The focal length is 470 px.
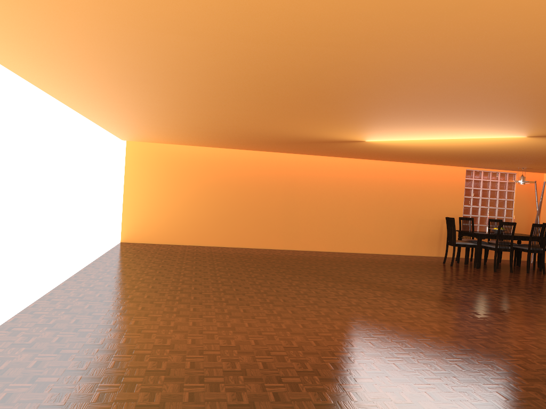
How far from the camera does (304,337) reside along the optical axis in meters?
3.38

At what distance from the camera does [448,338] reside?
3.59 meters

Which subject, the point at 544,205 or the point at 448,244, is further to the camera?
the point at 544,205

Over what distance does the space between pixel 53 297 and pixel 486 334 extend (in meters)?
3.60

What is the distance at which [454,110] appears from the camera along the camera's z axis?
11.5 ft

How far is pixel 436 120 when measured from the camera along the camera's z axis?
155 inches

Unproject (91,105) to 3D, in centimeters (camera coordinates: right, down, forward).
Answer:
(-166, -91, 433)

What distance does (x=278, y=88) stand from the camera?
3.15 m

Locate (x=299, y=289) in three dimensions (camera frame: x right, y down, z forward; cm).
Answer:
(29, 92, 506)

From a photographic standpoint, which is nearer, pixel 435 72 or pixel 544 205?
pixel 435 72

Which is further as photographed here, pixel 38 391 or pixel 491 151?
pixel 491 151

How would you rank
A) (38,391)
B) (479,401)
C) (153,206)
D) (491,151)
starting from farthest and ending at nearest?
(153,206) > (491,151) > (479,401) > (38,391)

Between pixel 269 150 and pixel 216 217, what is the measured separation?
1583 millimetres

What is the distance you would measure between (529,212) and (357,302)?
251 inches

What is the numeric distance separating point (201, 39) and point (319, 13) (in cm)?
66

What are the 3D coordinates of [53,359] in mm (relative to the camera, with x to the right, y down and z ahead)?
(-1239, 875, 2671)

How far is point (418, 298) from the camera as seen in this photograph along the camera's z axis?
5.01 meters

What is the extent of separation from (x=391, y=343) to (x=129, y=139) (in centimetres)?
547

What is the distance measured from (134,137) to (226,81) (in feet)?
14.6

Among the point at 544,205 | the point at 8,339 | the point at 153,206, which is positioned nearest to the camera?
the point at 8,339

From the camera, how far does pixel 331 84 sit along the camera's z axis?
2.93m

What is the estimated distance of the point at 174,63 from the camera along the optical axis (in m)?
2.68

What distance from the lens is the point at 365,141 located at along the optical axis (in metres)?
5.78
